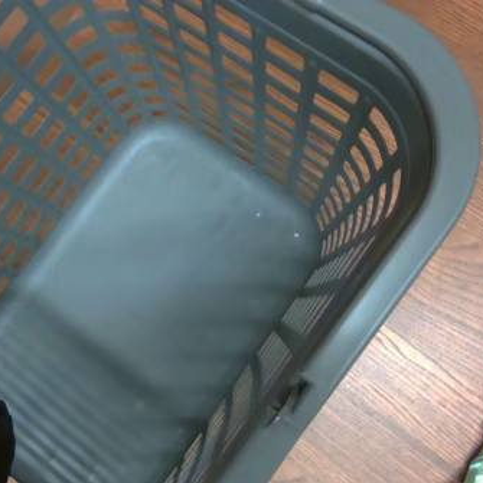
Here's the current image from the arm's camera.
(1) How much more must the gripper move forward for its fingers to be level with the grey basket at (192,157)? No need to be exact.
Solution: The grey basket at (192,157) is 0.40m ahead.
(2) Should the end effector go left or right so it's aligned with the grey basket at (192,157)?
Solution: My answer: left.
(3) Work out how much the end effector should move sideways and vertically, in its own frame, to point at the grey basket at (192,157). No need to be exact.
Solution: Move 0.06m left and 0.04m down.
